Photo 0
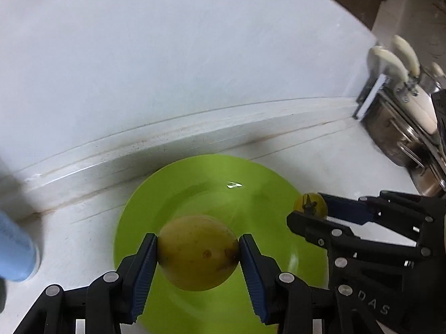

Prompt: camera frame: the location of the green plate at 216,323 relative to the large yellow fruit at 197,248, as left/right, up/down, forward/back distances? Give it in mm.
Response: 17 mm to the right, 94 mm down and 55 mm forward

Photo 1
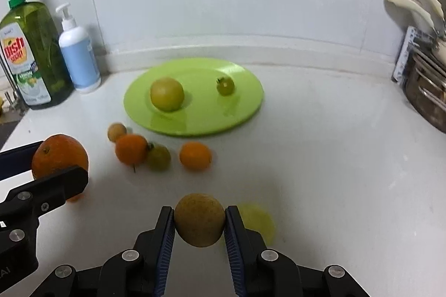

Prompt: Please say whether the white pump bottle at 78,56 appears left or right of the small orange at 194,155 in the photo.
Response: Left

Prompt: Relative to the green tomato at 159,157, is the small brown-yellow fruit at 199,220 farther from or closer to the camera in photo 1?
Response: Closer

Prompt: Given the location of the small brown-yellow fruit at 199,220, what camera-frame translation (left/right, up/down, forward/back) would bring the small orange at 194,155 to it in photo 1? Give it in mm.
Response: 5 mm to the right, 29 mm down and 146 mm back

